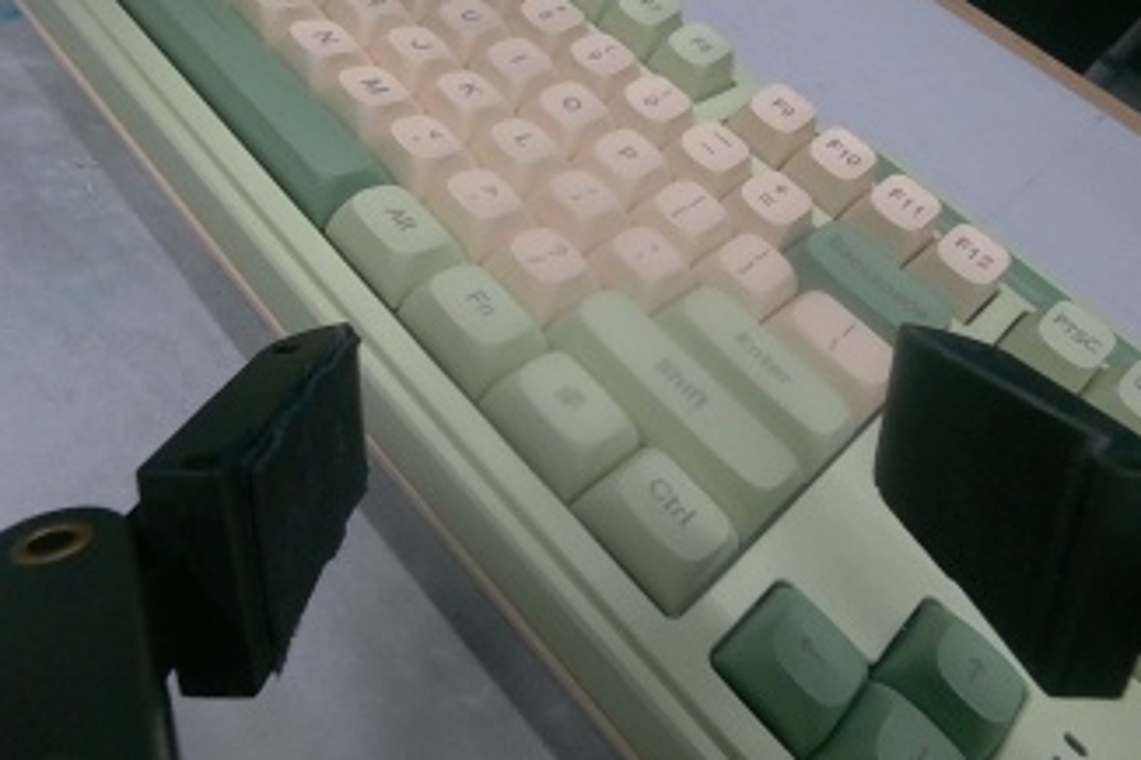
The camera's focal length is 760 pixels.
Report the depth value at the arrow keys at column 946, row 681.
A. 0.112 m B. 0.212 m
A
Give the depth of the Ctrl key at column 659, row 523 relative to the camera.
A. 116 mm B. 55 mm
A
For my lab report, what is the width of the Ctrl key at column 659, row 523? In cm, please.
2.2 cm.
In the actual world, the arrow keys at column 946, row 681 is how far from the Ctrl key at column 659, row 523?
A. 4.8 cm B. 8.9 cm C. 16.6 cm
A
